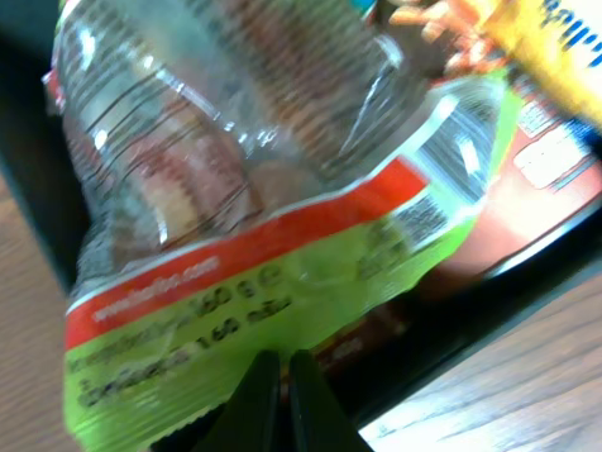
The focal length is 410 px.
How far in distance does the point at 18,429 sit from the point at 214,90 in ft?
0.59

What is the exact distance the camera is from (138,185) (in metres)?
0.09

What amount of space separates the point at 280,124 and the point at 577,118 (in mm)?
80

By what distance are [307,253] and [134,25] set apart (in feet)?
0.21

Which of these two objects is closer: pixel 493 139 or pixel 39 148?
pixel 493 139

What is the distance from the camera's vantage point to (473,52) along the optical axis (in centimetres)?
11.2

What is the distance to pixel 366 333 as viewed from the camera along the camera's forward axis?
0.393 feet

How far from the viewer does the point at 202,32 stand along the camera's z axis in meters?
0.09

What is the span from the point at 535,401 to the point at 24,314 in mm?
220

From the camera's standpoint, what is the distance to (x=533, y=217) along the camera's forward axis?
0.10m

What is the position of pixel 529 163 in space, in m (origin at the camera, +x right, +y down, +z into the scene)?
(0.057, -0.016, 0.106)

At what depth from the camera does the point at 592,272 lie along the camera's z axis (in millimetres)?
95

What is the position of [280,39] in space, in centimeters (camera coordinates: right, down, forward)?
(-0.5, -4.1, 9.1)

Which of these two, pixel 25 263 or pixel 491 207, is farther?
pixel 25 263

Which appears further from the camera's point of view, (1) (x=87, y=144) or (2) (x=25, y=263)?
(2) (x=25, y=263)

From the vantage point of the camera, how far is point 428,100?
8.5 centimetres

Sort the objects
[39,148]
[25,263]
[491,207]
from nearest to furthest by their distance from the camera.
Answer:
[491,207] → [39,148] → [25,263]

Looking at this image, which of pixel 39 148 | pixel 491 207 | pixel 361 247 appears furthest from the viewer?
pixel 39 148

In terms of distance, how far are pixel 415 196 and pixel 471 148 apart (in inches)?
0.59

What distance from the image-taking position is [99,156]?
0.310 feet

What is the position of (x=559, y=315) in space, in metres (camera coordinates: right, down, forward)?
(0.102, 0.035, 0.165)

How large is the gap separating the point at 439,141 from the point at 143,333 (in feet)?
0.23

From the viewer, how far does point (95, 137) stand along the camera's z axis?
0.308ft
